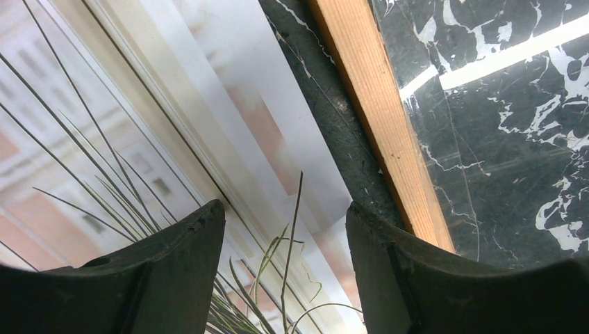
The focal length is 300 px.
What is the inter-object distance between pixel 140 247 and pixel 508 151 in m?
0.17

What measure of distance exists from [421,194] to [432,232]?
0.03 meters

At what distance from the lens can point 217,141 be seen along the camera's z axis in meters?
0.14

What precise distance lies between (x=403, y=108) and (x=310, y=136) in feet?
0.14

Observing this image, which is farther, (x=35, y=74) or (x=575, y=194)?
(x=575, y=194)

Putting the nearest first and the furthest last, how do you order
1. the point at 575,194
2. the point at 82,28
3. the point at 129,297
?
the point at 129,297 → the point at 82,28 → the point at 575,194

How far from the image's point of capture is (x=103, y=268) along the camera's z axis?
65 mm

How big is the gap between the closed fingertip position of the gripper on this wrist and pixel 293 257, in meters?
0.04

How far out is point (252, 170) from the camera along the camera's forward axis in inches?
5.61

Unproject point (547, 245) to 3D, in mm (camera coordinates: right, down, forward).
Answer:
(162, 47, 186)

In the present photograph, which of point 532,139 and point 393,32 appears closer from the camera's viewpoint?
point 393,32

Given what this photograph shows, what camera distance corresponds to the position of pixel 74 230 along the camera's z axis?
15.0 centimetres

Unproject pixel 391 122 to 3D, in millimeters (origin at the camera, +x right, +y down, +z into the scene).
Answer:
(46, -21, 134)

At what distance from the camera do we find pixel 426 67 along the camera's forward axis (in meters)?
0.13

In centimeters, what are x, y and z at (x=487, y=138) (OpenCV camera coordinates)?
(9.9, -1.6, 14.8)

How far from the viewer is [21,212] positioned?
143mm

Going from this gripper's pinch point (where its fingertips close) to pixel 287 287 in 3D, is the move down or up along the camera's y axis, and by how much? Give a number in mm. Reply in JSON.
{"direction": "down", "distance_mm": 52}

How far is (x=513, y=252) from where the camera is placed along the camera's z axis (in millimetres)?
186

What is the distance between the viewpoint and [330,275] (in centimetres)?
17.7

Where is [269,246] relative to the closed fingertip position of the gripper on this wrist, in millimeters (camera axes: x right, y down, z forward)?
(-8, 24, 15)

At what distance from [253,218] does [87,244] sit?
0.287ft

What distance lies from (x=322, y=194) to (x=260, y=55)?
72 mm

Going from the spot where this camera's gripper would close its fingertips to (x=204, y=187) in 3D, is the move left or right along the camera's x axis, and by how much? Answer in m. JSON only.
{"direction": "left", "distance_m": 0.038}

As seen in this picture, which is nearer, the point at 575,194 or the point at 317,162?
the point at 317,162

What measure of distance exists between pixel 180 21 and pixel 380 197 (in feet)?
0.41

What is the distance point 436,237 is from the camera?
167 mm

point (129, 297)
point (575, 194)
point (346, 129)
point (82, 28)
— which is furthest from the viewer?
point (575, 194)
